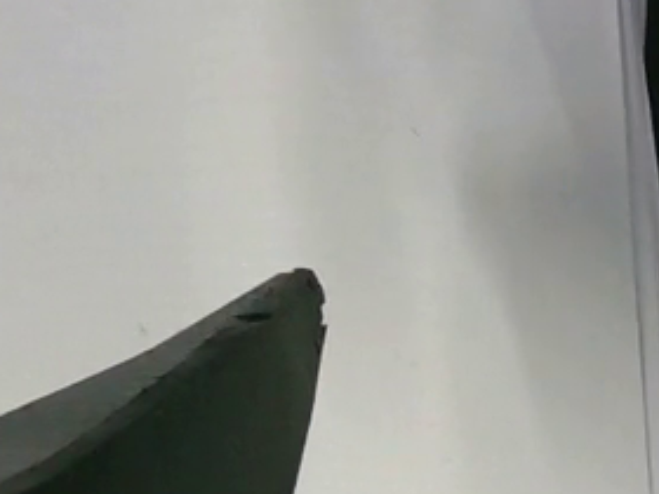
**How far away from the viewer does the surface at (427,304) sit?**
0.205 meters

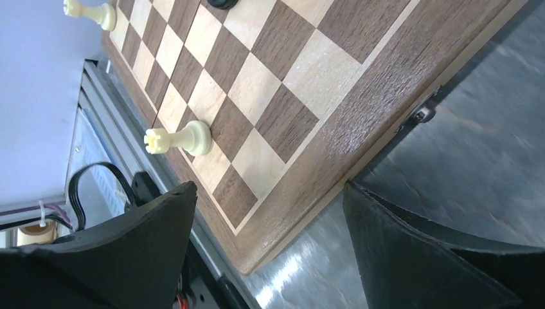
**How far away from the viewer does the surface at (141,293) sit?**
0.087 meters

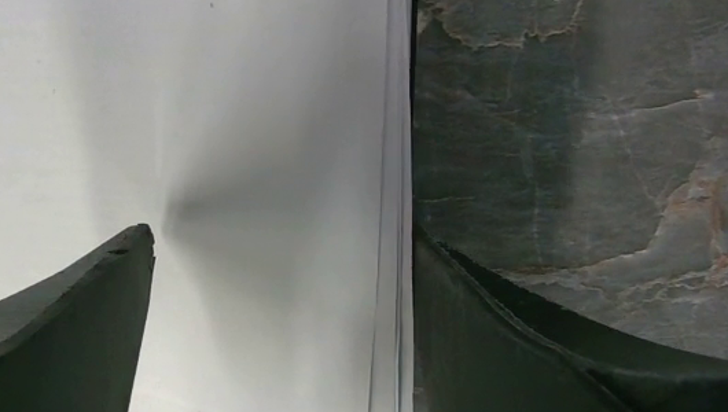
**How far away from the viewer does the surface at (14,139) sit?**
0.154 meters

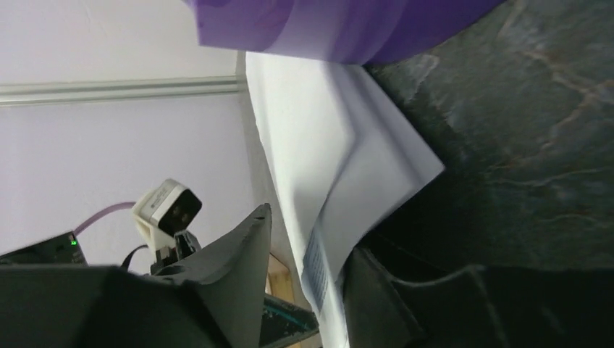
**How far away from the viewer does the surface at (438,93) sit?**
0.093 meters

